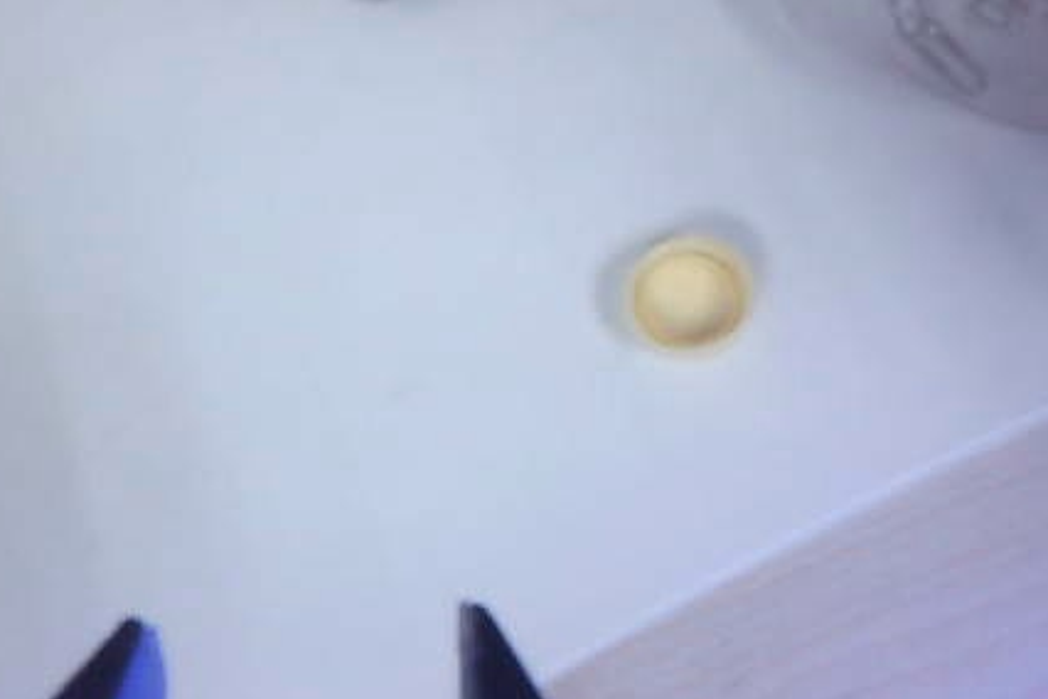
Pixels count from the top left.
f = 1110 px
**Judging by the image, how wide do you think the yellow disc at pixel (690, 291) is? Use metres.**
0.032 m.

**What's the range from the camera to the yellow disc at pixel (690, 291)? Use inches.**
11.9 in.

